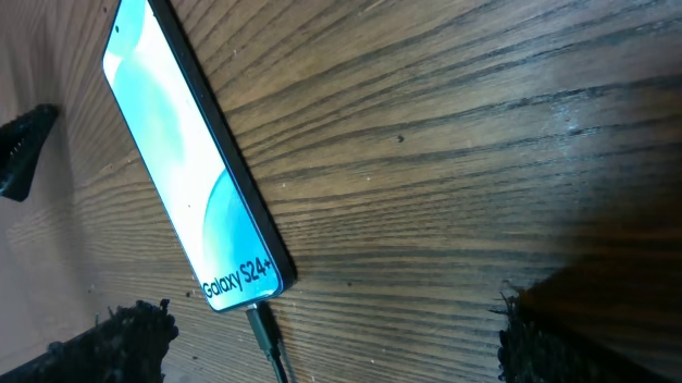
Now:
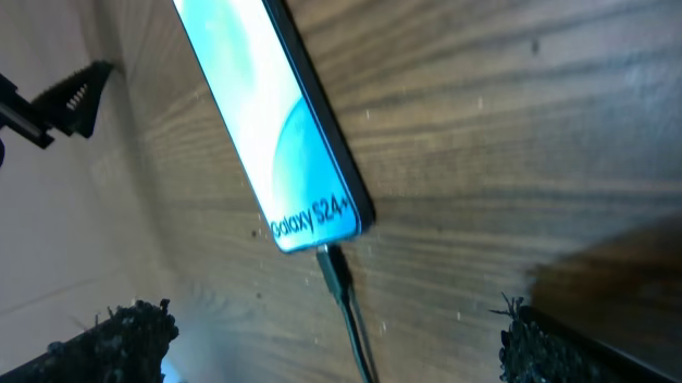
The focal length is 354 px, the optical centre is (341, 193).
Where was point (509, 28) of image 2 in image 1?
[382, 123]
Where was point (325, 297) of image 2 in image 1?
[258, 354]
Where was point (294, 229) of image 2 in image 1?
[224, 289]
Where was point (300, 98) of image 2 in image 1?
[224, 168]
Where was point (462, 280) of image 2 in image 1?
[372, 328]
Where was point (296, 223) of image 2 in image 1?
[226, 284]
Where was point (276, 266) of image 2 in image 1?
[210, 325]
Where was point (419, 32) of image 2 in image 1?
[318, 120]
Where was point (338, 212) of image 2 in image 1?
[263, 272]
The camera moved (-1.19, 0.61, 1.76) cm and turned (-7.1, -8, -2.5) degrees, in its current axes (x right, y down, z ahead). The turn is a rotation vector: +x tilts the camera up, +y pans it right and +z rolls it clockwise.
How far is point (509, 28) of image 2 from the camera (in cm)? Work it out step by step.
Same point in image 1: (382, 123)
Lens distortion: small
With the camera's turn undone = (382, 123) rotated by (7.1, 8, 2.5) degrees = (440, 76)
Parallax in x = 440 − 509 = -69 px
Pixels from centre = 440 − 341 = 99 px
Depth = (focal length × move right − pixels from centre × move ahead) ÷ parallax = (354 × (-1.19) − 99 × 1.76) ÷ (-69) = (-421.26 − 174.24) ÷ (-69) = -595.5 ÷ (-69) = 8.6 cm
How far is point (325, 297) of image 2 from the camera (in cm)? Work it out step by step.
Same point in image 1: (258, 354)
Lens distortion: small
With the camera's turn undone = (258, 354) rotated by (7.1, 8, 2.5) degrees = (306, 298)
Parallax in x = 306 − 325 = -19 px
Pixels from centre = 306 − 341 = -35 px
Depth = (focal length × move right − pixels from centre × move ahead) ÷ parallax = (354 × (-1.19) − (-35) × 1.76) ÷ (-19) = (-421.26 − (-61.6)) ÷ (-19) = -359.66 ÷ (-19) = 18.9 cm
